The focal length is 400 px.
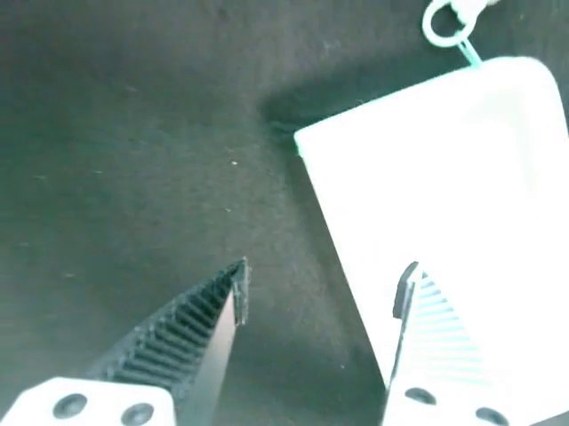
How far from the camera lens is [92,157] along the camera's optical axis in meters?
0.226

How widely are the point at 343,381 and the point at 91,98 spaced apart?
226 mm

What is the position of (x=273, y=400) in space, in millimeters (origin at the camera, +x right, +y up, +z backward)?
(-7, -124, -272)

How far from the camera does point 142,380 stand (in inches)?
3.37

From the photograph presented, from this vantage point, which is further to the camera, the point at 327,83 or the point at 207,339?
the point at 327,83

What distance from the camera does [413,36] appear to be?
201mm

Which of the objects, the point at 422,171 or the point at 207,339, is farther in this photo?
the point at 422,171

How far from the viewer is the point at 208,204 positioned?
23.1 centimetres

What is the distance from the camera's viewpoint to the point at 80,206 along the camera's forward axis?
23.7 cm

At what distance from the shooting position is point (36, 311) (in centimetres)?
26.2

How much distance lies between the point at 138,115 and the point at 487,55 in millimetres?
183

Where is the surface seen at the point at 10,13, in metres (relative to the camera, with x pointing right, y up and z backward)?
(-0.141, 0.105, -0.205)

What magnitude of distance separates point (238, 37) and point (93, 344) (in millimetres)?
214

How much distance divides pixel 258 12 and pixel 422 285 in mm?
155

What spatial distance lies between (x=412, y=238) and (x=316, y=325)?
0.258 ft

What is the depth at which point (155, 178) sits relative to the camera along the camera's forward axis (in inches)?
8.95

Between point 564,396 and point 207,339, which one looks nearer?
point 207,339

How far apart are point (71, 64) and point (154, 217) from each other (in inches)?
3.59

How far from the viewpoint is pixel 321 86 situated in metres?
0.211

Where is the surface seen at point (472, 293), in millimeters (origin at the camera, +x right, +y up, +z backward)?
(113, -46, -243)

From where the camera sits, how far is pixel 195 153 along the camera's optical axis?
0.725 feet
